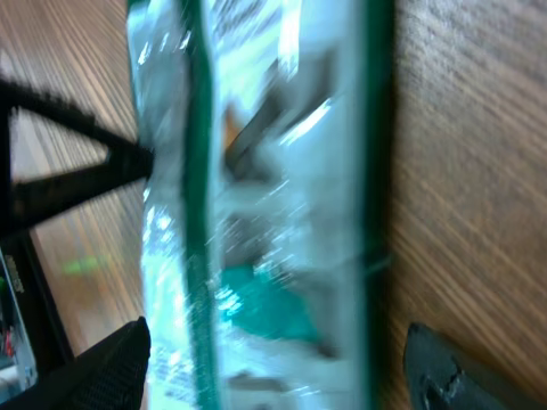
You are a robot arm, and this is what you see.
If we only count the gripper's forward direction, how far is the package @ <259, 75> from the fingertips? Close to 4.6 cm.
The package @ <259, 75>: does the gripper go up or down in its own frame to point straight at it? Shift up.
